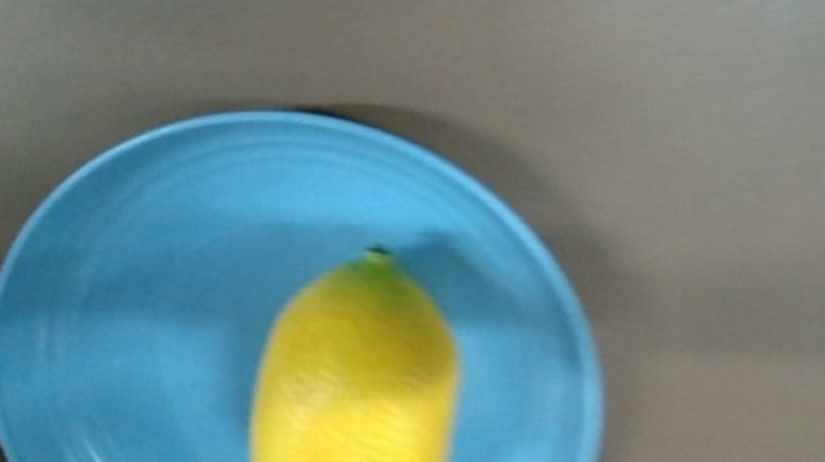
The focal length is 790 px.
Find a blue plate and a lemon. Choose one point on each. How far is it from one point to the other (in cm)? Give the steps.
Blue plate: pixel (104, 314), depth ≈ 26.0 cm
Lemon: pixel (355, 408), depth ≈ 20.9 cm
Gap across the image ≈ 9.3 cm
Depth gap = 26.0 - 20.9 = 5.1 cm
Straight-line distance = sqrt(gap across the image^2 + depth gap^2) = sqrt(9.3^2 + 5.1^2) = 10.6 cm
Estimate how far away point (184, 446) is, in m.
0.277
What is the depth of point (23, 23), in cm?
24.7
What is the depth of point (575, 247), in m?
0.261
